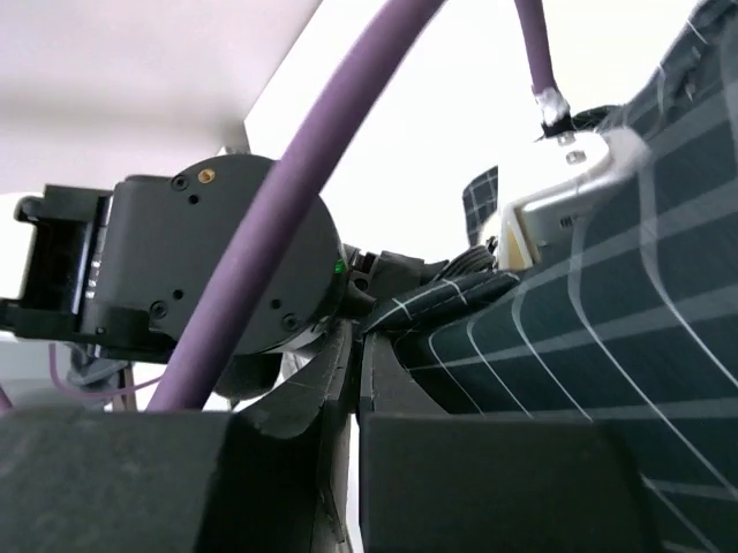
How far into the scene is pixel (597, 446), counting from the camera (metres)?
0.03 metres.
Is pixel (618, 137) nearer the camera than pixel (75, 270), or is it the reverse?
Pixel (618, 137).
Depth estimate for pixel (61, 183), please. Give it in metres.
0.68 metres.
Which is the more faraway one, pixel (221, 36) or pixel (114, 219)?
Pixel (221, 36).
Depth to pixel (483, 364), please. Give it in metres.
0.12 metres.
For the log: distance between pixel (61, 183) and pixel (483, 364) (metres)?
0.77 metres.
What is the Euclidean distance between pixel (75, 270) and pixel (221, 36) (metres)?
0.53 metres.
